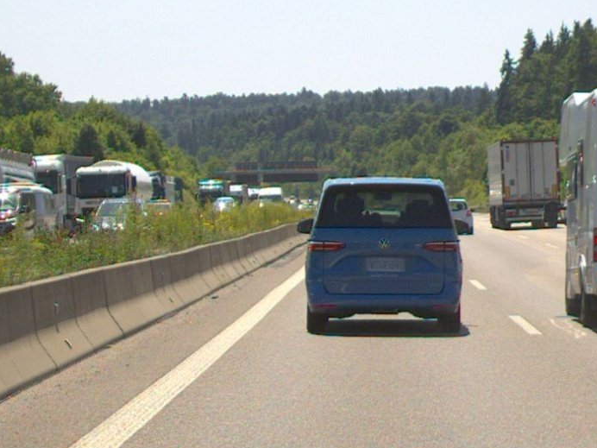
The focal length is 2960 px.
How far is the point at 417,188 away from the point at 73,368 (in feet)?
28.9

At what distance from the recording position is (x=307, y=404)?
22.3 m

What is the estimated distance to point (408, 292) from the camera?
33.7m

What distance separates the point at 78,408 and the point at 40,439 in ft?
9.21

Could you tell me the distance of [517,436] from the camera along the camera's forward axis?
1949cm

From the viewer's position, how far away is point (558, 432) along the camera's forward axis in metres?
19.9

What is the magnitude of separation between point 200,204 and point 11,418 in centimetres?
3241

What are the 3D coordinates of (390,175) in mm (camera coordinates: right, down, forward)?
(1066, -559, 34329)

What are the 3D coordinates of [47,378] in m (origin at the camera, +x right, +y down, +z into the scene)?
(-2.06, 1.27, 24.47)

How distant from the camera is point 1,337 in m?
22.9

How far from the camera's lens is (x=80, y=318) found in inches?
1113

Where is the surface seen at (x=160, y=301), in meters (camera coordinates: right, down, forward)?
(-1.73, 0.96, 37.12)

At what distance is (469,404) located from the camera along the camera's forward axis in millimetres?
22443

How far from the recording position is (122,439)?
753 inches

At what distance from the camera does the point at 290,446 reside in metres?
18.5
